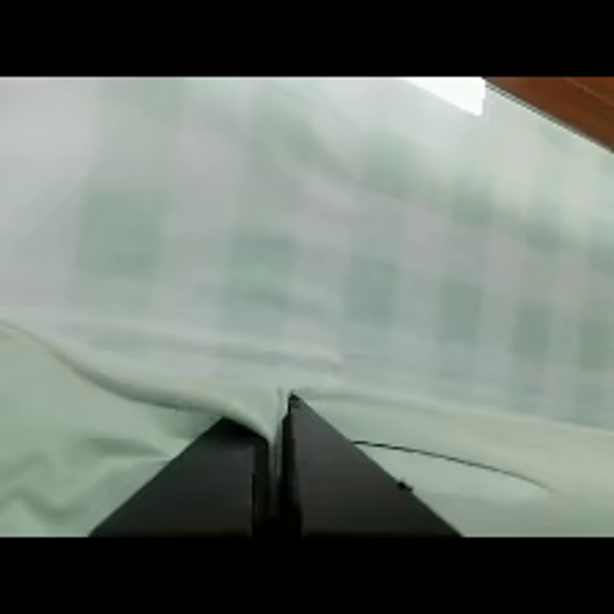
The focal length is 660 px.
> Report the depth value at the surface at x=212, y=297. Round it. Write numbers in words.
thirty-four centimetres
> Length of the straight line joining the surface at x=212, y=297 and the surface at x=102, y=108? Round it. Write numbers in words.
eleven centimetres
> Give the depth of the surface at x=598, y=382 relative to the camera. Round it. Write numbers in words.
fifty-two centimetres
